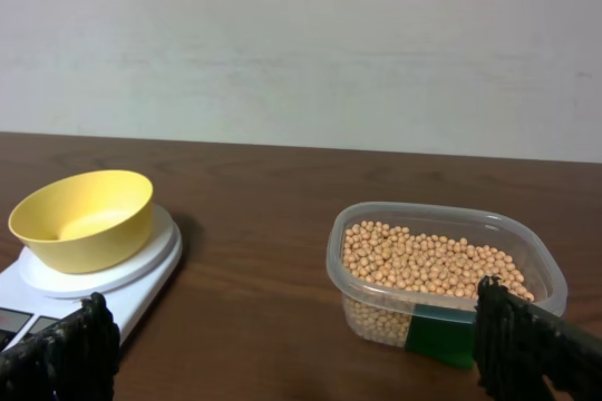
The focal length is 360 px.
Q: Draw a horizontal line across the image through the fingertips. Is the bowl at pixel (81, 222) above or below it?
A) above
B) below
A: A
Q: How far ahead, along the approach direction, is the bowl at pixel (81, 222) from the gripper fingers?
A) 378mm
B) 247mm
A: B
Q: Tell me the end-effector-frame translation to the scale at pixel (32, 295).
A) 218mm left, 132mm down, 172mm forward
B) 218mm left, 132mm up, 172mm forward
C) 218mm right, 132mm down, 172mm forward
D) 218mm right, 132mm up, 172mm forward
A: A
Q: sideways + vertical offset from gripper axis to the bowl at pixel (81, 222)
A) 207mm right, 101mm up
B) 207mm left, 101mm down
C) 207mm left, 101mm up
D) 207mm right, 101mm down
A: B
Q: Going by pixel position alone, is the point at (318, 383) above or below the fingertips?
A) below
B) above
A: A
